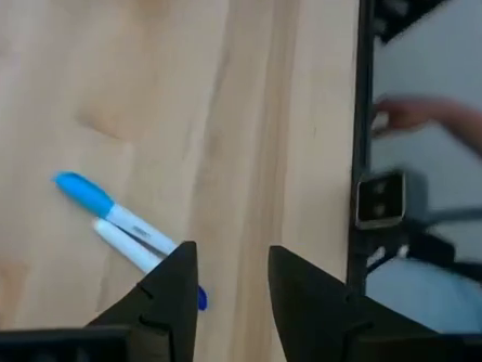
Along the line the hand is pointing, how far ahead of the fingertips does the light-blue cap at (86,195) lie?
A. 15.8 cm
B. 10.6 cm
B
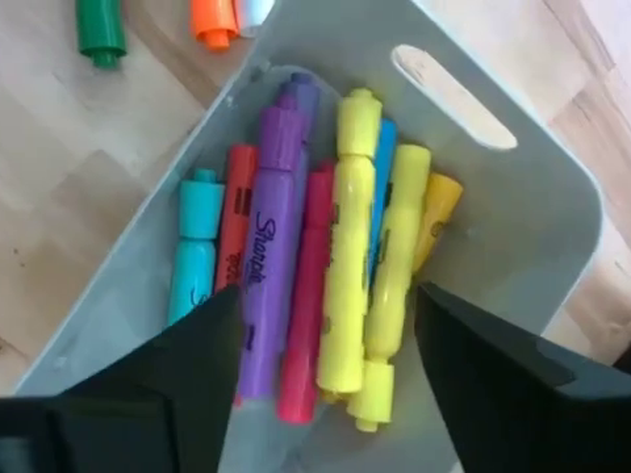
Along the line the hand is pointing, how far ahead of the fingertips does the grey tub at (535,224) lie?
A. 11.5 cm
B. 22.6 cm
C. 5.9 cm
C
